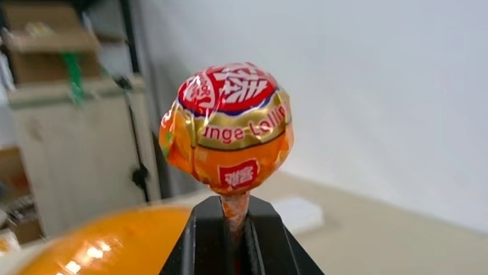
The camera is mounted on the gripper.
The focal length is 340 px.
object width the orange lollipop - 27 mm
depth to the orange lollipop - 68 mm
